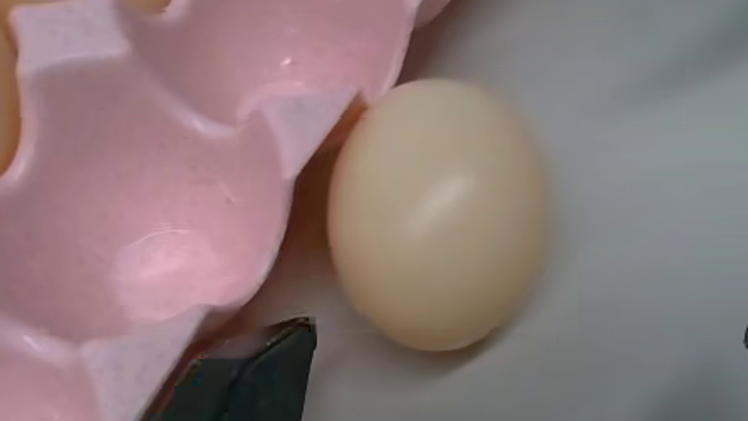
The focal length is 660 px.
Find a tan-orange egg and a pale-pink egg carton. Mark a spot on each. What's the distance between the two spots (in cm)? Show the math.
Tan-orange egg: at (441, 200), depth ≈ 10.6 cm
Pale-pink egg carton: at (131, 225), depth ≈ 11.3 cm
Difference across the image ≈ 5.4 cm
Depth difference = 11.3 - 10.6 = 0.7 cm
Distance = √(difference across the image² + depth difference²) = √(5.4² + 0.7²) = 5.4 cm
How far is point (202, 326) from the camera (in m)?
0.10
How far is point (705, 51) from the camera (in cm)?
16.3
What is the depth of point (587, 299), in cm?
12.5
